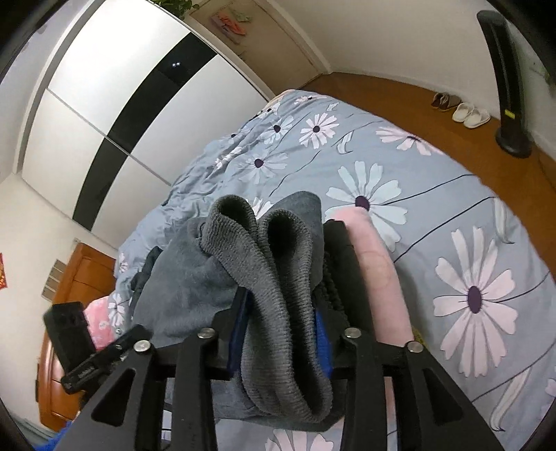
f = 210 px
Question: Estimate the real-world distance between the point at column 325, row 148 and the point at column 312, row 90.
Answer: 236.3 cm

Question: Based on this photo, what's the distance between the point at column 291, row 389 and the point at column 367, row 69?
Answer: 246.3 cm

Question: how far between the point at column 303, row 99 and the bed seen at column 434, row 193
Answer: 73.2 cm

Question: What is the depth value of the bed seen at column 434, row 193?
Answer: 27.1 cm

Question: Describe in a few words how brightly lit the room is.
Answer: Well lit, fairly bright

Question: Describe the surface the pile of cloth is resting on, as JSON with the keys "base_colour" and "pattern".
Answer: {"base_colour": "grey-blue", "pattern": "white flowers"}

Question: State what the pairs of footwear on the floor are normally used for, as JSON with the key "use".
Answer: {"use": "wearing on the feet"}

